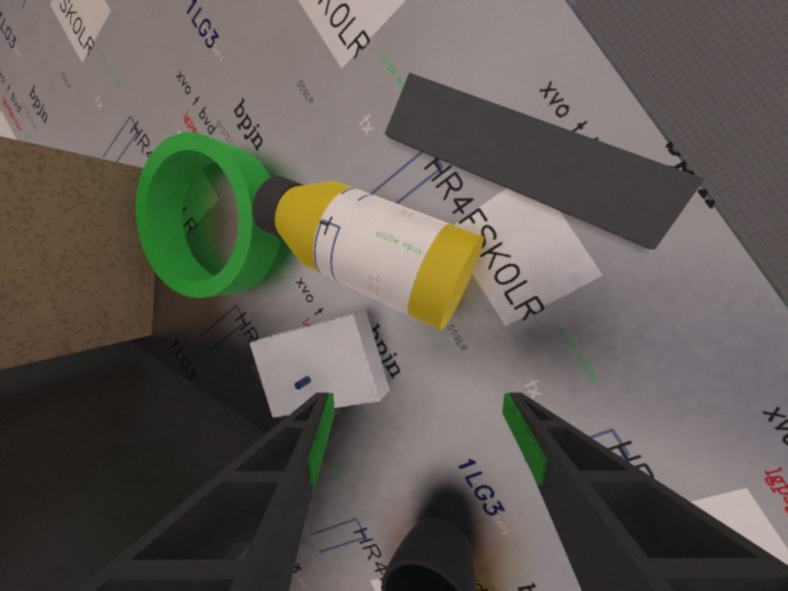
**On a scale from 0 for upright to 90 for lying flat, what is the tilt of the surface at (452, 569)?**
2°

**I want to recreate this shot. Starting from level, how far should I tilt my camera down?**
68°

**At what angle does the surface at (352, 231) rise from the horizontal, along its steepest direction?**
15°

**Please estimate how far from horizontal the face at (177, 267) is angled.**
89°

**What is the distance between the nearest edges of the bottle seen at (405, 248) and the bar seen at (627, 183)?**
3 cm

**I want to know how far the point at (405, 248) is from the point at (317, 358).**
9 cm

